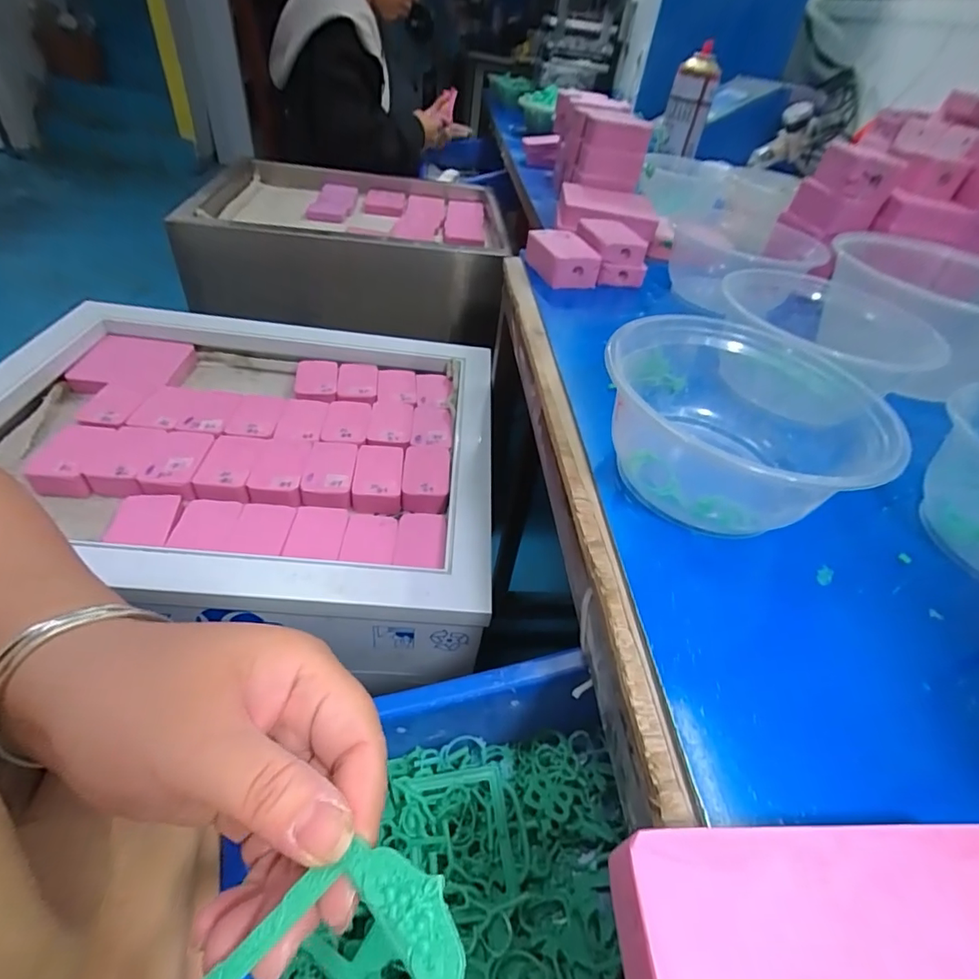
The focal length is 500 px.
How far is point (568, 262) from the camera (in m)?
0.457
